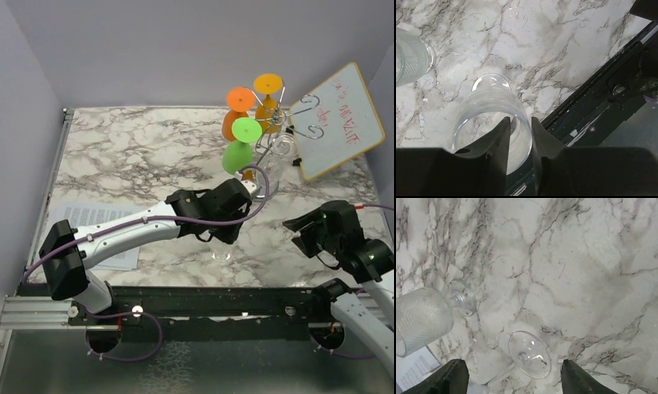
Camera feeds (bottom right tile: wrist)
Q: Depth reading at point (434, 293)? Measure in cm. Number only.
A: 36.3
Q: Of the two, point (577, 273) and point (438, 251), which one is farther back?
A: point (438, 251)
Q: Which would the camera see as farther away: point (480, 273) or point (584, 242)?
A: point (480, 273)
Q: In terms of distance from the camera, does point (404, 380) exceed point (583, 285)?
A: Yep
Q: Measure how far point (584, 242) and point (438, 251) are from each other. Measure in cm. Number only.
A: 23.3
